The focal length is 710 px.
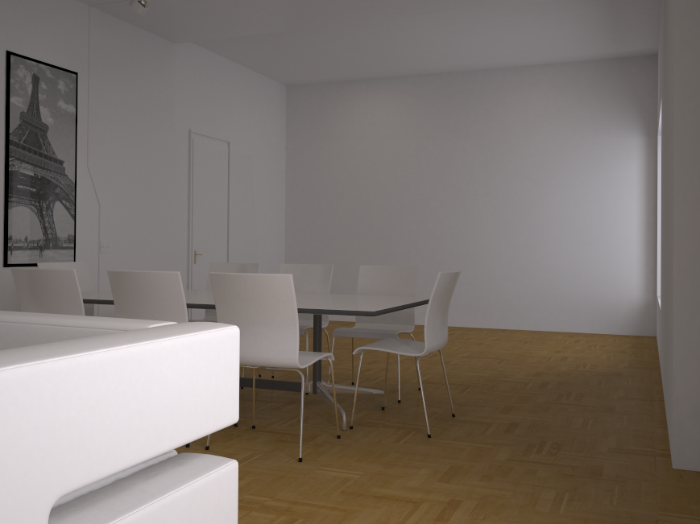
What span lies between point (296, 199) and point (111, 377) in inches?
367

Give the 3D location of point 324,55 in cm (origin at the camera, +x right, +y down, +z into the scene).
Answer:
(-33, -262, 900)

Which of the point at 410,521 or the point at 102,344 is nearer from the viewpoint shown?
the point at 102,344

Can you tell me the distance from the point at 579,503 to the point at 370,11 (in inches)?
202

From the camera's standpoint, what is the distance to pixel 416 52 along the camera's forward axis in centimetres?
879

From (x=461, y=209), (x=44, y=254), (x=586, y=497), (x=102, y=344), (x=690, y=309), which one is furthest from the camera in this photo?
(x=461, y=209)

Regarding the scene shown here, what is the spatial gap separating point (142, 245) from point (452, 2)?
12.9 feet

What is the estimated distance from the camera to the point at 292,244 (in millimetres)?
10712

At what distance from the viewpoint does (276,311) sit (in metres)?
3.59

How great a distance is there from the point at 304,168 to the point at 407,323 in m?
5.69

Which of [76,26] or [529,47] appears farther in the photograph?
[529,47]

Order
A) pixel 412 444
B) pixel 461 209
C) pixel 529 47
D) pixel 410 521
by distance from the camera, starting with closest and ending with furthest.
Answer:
pixel 410 521
pixel 412 444
pixel 529 47
pixel 461 209

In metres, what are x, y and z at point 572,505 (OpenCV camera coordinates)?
(0.92, 1.01, 2.96)

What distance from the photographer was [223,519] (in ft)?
6.00

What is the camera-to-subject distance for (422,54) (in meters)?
8.86

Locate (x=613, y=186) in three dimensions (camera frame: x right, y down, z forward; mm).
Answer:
(3335, -959, 8944)

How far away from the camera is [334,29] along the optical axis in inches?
311

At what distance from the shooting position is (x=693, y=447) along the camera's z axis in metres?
3.42

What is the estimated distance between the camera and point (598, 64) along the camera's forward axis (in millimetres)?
8985

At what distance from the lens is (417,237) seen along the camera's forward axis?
9.95 m

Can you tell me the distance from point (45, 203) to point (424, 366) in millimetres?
3626

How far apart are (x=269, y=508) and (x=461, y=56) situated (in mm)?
7224

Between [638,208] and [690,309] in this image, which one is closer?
[690,309]
